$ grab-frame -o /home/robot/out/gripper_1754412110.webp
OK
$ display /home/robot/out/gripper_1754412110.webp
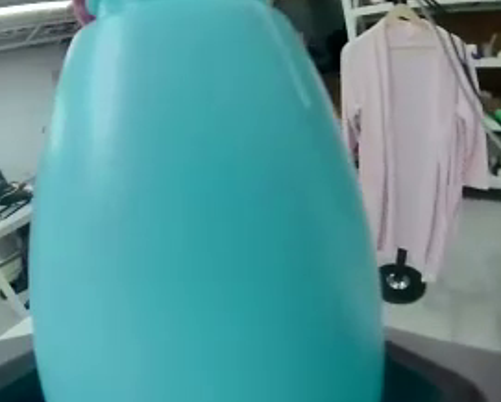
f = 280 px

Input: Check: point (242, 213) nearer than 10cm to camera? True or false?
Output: true
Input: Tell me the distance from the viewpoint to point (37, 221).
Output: 5.6cm
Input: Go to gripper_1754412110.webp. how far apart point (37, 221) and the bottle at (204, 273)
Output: 4.4cm
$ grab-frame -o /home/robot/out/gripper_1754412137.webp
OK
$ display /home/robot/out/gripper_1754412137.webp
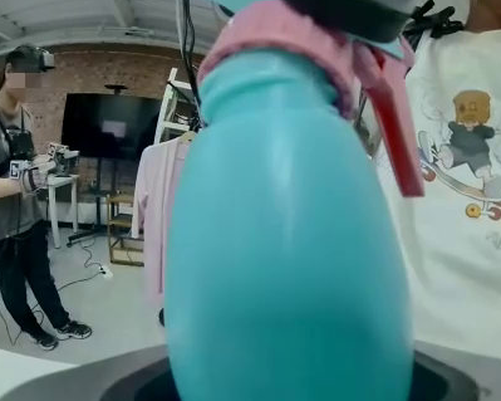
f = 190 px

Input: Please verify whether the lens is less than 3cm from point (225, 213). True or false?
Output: false
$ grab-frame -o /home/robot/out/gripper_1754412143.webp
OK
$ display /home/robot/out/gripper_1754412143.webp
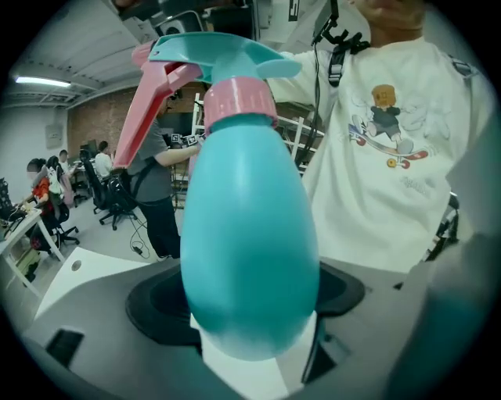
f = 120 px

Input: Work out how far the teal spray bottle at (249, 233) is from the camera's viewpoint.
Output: 5.2cm
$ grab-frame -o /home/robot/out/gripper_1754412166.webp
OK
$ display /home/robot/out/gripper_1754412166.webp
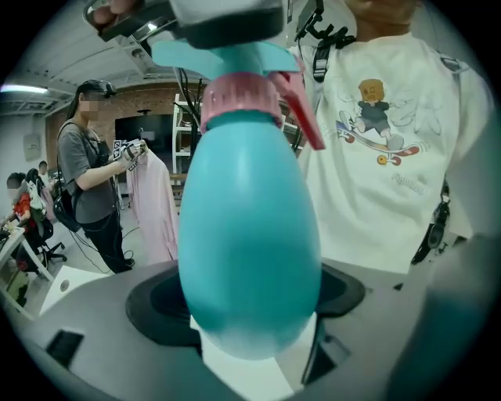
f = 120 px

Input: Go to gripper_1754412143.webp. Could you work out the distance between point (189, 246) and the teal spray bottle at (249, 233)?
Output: 3.4cm
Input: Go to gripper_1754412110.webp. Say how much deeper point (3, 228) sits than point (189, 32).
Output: 115.4cm
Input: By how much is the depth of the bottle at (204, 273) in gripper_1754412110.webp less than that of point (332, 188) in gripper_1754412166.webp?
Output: 11.3cm
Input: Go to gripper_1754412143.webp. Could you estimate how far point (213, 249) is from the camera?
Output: 5.1cm
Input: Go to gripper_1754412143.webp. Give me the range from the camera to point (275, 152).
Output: 6.1cm
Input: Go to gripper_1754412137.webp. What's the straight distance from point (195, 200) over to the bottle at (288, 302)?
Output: 4.2cm
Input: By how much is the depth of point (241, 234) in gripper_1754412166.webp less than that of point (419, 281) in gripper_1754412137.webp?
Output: 6.6cm
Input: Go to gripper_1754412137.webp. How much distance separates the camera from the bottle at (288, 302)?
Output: 4.3cm
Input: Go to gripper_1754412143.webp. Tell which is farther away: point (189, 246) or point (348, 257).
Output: point (348, 257)
